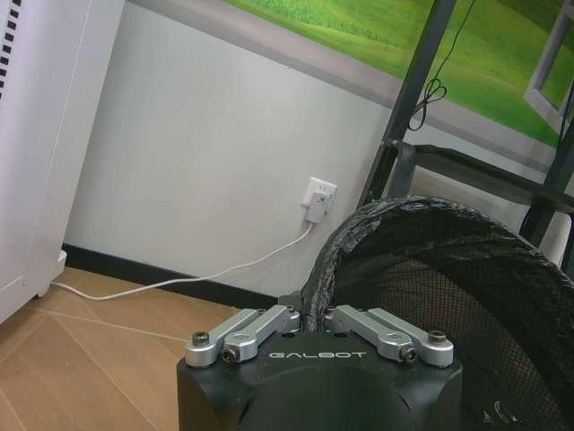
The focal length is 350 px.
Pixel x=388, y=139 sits 887 millimeters from the camera.
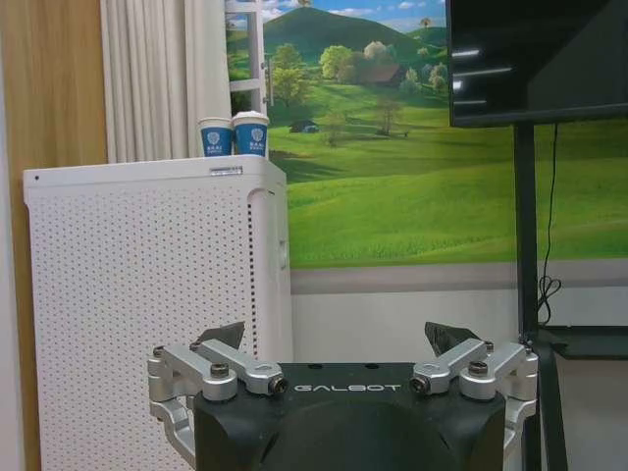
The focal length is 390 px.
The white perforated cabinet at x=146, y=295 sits 832 millimeters from the camera.
